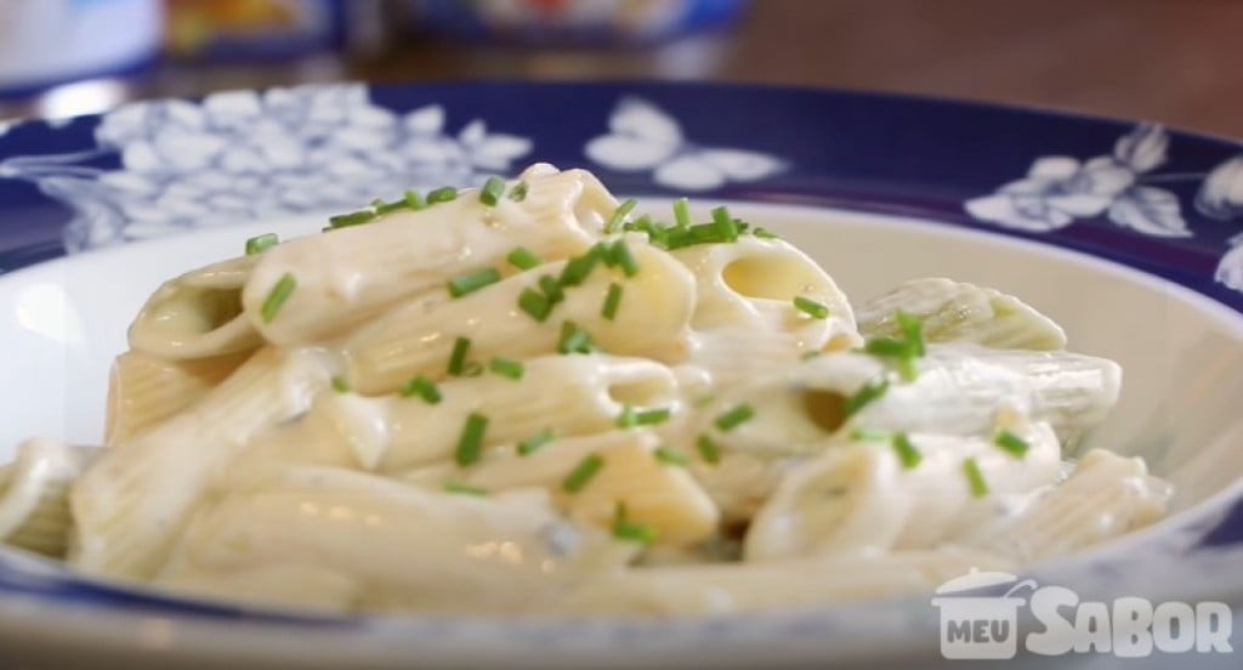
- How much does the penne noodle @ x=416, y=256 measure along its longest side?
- Estimated 0.048 m.
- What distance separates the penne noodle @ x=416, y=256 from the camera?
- Estimated at 0.328 m.
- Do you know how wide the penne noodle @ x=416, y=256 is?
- About 0.010 m.
